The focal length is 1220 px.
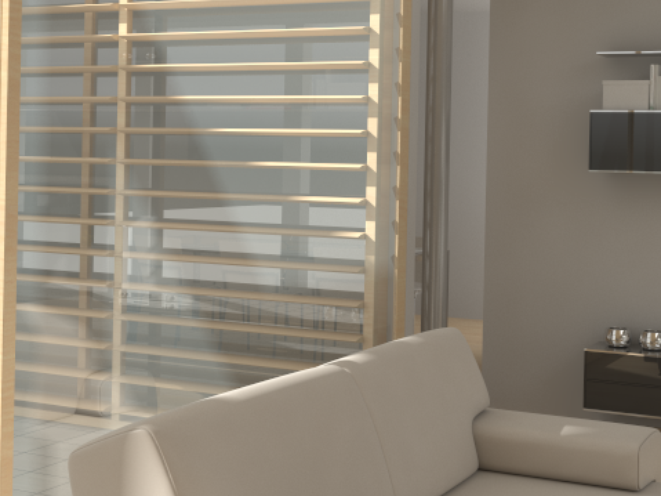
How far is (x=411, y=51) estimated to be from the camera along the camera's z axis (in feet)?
18.3

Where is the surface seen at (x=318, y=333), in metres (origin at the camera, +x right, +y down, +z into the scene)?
(-0.05, 0.34, 4.88)

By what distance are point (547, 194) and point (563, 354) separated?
856 mm

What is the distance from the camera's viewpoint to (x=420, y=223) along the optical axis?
10991mm

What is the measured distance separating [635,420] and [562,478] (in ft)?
9.18

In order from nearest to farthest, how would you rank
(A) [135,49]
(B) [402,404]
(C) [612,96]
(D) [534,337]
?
1. (B) [402,404]
2. (A) [135,49]
3. (C) [612,96]
4. (D) [534,337]

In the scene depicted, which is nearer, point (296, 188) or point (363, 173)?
point (296, 188)

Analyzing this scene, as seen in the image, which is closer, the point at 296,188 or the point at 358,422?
the point at 358,422

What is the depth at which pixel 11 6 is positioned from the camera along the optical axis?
3.19 metres

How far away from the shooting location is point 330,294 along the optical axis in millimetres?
4957

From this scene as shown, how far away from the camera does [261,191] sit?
4418 mm

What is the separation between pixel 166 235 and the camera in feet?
12.8

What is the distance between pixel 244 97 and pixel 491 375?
118 inches

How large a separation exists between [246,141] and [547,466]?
1.51 meters

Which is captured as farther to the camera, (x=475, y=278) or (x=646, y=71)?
(x=475, y=278)

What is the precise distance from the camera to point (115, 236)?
366 centimetres

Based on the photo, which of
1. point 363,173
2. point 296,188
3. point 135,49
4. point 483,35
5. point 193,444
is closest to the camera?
point 193,444

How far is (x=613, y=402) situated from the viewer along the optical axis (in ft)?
20.2

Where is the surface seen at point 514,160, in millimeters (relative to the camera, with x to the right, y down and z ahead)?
(996, -472, 6612)

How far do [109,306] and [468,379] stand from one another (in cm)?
115

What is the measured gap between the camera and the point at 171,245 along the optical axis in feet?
12.9

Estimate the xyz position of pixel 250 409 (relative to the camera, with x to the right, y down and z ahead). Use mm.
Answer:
(-182, 366, 2817)

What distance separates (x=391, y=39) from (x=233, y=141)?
1.40 m
